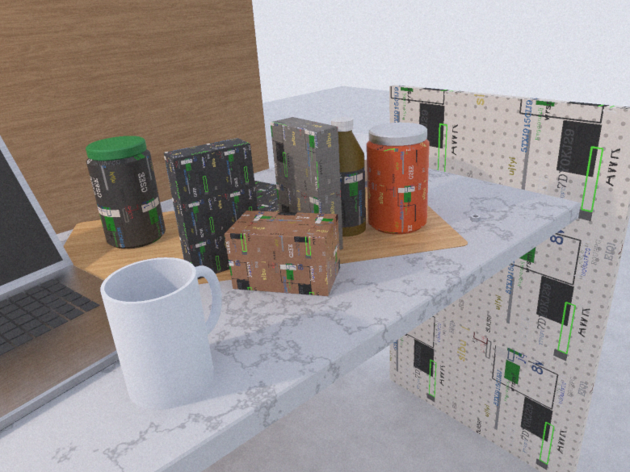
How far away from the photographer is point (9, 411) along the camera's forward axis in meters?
0.441

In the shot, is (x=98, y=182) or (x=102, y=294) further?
(x=98, y=182)

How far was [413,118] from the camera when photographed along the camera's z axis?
123.8 cm

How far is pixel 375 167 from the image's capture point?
2.331 ft

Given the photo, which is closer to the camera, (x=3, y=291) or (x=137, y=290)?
(x=137, y=290)

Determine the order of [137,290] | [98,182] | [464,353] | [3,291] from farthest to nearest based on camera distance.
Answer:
[464,353] → [98,182] → [3,291] → [137,290]

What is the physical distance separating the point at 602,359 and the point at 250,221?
1.503 meters

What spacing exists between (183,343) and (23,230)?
14.39 inches

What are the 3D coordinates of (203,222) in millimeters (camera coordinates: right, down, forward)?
(-137, -17, 633)

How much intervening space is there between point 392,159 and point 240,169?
203mm

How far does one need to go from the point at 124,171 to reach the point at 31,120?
1.486 feet

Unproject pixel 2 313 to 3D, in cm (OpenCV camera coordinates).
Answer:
(-35.5, 8.8, 58.8)

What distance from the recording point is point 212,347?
1.730ft

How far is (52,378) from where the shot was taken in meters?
0.478

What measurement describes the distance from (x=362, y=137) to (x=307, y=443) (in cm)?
87.0

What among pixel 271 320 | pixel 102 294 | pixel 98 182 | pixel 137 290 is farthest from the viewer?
pixel 98 182

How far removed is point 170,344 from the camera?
427mm

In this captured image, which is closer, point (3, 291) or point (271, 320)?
point (271, 320)

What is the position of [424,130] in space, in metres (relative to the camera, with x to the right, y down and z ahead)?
(0.147, -0.142, 0.698)

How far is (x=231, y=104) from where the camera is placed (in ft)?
4.276

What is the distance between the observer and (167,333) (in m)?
0.422

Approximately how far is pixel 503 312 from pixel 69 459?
103.9 cm

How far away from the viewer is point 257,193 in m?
0.905
